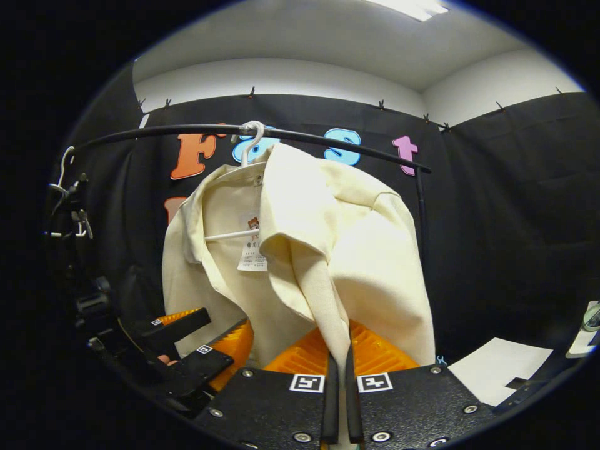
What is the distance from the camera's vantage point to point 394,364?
66 mm

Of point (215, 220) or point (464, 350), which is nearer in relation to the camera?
point (215, 220)

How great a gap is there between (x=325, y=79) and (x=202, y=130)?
7.415ft

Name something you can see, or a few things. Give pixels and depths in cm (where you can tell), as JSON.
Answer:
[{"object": "black curved rail", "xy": [322, 140], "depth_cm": 32.2}, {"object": "white sheet", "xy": [495, 369]}]

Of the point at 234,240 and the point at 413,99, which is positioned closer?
the point at 234,240

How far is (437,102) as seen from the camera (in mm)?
1571

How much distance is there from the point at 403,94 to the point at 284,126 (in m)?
2.17

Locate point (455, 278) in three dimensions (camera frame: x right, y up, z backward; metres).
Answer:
(0.924, -0.372, -0.891)

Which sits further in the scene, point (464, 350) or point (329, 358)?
point (464, 350)

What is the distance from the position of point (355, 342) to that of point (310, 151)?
92.9 centimetres

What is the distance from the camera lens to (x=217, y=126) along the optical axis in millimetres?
261

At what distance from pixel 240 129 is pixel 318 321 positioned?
0.31m

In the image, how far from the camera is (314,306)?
0.11m

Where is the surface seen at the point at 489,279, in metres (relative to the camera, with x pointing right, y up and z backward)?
(1.033, -0.347, -0.690)

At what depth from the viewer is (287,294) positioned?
0.401 feet

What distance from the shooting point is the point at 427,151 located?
0.98 m

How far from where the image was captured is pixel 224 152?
32.41 inches

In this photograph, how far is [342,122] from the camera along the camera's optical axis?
0.93 metres
